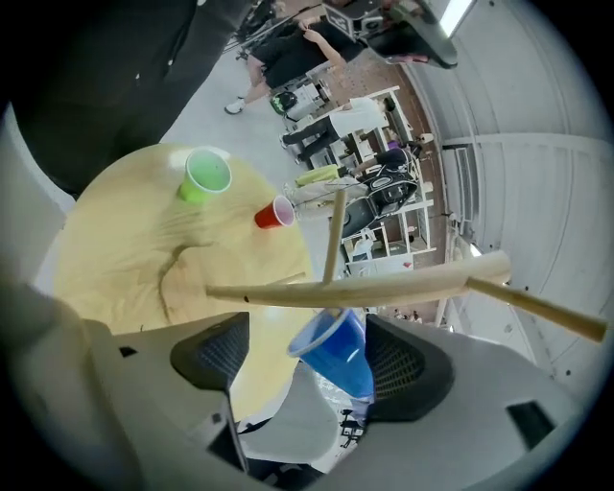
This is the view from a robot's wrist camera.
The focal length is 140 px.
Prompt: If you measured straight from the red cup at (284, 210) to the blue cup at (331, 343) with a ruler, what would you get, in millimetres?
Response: 310 mm

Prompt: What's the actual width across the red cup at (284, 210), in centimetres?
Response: 5.5 cm

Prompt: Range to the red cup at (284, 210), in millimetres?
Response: 355 mm

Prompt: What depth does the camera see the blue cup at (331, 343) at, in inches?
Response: 4.0 in

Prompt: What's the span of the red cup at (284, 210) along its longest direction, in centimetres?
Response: 9.2 cm

